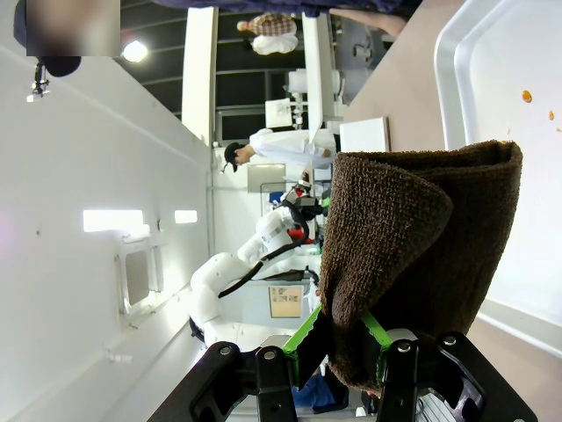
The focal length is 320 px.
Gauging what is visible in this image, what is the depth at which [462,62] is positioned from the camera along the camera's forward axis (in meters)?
0.330

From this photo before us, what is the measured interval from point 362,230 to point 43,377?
2.149 meters

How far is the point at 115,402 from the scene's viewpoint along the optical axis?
2144 mm

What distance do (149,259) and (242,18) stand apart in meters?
4.348

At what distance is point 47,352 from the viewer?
1497 mm

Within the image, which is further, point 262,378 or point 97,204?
point 97,204

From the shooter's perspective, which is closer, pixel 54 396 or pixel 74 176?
pixel 54 396

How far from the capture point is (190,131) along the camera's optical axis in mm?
4695

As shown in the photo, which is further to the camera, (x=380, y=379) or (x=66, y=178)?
(x=66, y=178)

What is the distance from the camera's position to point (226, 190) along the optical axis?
5539 mm

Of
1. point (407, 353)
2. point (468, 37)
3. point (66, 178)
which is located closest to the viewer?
point (407, 353)

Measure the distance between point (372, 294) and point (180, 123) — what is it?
14.945ft

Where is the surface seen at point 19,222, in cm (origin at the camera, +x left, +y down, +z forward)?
(145.0, 1.2, 140.4)

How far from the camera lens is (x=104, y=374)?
6.856ft

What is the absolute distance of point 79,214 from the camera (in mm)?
2015

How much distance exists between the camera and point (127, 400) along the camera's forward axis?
2323 millimetres

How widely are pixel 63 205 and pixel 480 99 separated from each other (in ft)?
7.431

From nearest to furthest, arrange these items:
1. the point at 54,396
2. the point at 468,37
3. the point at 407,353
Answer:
the point at 407,353 < the point at 468,37 < the point at 54,396

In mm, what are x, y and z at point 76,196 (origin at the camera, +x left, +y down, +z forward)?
(1425, -173, 1988)

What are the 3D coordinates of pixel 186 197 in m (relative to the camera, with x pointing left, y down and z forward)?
(1.279, -0.334, 4.451)

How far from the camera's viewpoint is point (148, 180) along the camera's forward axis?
325.3cm

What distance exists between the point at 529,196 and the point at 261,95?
5437mm

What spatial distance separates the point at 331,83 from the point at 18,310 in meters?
2.256
